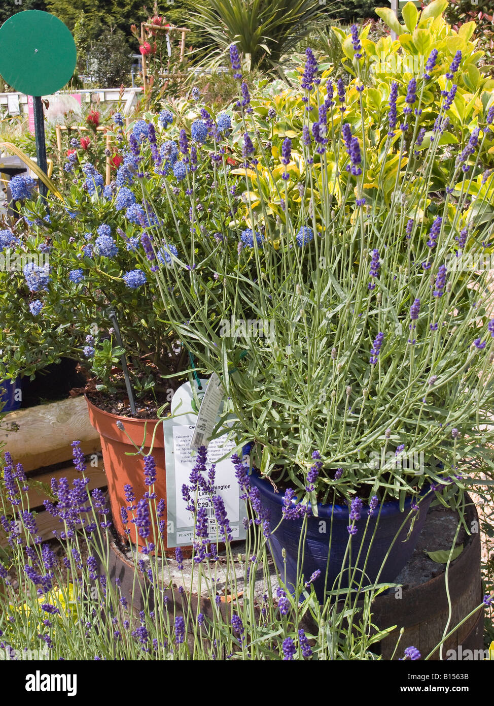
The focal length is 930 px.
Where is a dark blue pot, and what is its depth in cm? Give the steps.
Location: (339, 540)
Opposite edges: (269, 540), (416, 541)
Apparent size = sqrt((416 - 269)^2 + (541 - 540)^2) = 147 px
True size ≈ 22.2 cm
Depth = focal length * true size / apparent size = 930 * 22.2 / 147 = 140.4 cm
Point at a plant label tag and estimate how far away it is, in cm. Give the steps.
Location: (186, 462)
Opposite edges: (185, 383), (211, 541)
Apparent size = sqrt((211 - 185)^2 + (541 - 383)^2) = 160 px
True size ≈ 26.7 cm
Depth = focal length * true size / apparent size = 930 * 26.7 / 160 = 155.2 cm
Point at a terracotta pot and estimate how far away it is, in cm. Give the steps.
Location: (130, 464)
Opposite edges: (119, 416), (145, 545)
Apparent size = sqrt((145 - 119)^2 + (545 - 416)^2) = 132 px
True size ≈ 22.3 cm
Depth = focal length * true size / apparent size = 930 * 22.3 / 132 = 157.1 cm
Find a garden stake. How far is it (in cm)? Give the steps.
Location: (123, 363)
Opposite edges: (112, 311), (135, 416)
Apparent size = sqrt((135 - 112)^2 + (416 - 311)^2) = 107 px
True size ≈ 17.7 cm
Depth = focal length * true size / apparent size = 930 * 17.7 / 107 = 153.8 cm
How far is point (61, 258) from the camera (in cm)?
152.0
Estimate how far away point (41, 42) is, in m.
1.878
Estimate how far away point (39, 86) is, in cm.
187.3
